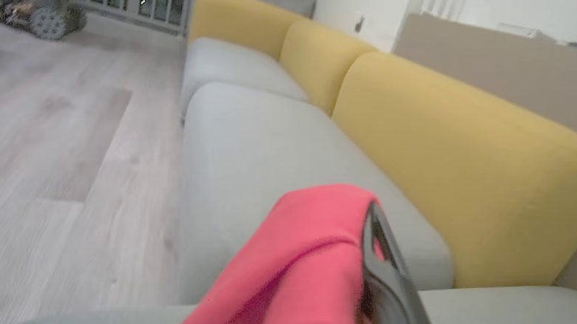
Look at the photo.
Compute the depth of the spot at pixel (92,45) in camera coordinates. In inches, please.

Roughly 113.4 in from the viewpoint.

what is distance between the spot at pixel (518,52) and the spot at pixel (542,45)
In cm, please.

The distance is about 8.3 cm.

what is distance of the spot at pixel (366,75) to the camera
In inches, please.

Roughly 58.0 in.

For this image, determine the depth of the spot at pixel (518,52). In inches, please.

About 43.2 in.

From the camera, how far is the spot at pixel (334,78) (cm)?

172.8 cm or so.

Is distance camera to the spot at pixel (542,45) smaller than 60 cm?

no

